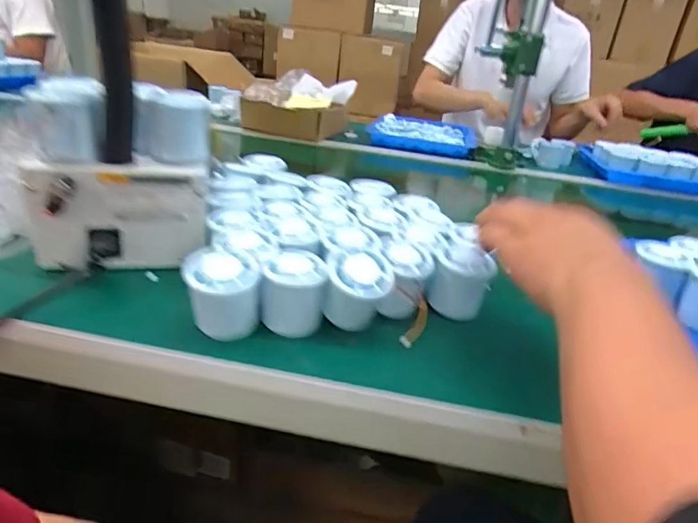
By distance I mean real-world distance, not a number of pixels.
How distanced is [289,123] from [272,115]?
0.136 feet

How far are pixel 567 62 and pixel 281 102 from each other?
0.949m

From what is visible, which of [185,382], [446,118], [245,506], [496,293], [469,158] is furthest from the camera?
[446,118]

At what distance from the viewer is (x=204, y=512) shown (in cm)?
103.2

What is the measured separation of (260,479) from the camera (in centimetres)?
103.7

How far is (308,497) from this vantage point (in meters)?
1.030

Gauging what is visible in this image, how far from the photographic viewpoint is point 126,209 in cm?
46.1

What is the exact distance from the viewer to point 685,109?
147.8cm

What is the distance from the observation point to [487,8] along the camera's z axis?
1.499 metres

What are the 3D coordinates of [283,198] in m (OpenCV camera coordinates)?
(-0.076, -0.073, 0.562)

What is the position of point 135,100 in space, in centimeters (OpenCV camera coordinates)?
(-19.8, -14.9, 44.8)

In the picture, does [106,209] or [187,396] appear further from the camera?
[106,209]

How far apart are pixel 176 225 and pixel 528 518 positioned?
840 mm

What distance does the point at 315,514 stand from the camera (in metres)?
1.021

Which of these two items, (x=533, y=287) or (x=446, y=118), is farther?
(x=446, y=118)

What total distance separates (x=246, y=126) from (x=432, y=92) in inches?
23.46

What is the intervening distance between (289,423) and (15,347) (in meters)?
0.236

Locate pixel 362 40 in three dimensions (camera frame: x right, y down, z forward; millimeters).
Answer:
(76, -1223, 2671)

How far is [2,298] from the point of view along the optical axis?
47.1 cm

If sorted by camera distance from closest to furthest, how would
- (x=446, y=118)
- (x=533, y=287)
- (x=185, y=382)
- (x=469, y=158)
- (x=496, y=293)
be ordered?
(x=533, y=287) < (x=185, y=382) < (x=496, y=293) < (x=469, y=158) < (x=446, y=118)

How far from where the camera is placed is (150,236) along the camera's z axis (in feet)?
1.569

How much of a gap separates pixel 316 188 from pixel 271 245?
0.193 m

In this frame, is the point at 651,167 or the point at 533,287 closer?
the point at 533,287
